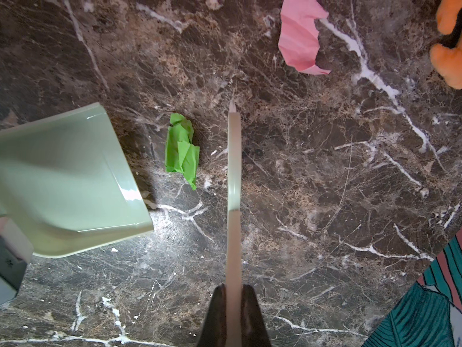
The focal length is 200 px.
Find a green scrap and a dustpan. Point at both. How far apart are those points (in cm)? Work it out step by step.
Green scrap: at (181, 152), depth ≈ 19.5 cm
Dustpan: at (45, 172), depth ≈ 19.8 cm
Offset across the image ≈ 13.8 cm
Depth offset = 19.8 − 19.5 = 0.3 cm
Straight-line distance = √(offset across the image² + depth offset²) = √(13.8² + 0.3²) = 13.8 cm
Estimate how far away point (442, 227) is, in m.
0.303
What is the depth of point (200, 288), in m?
0.288
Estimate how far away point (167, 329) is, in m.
0.306
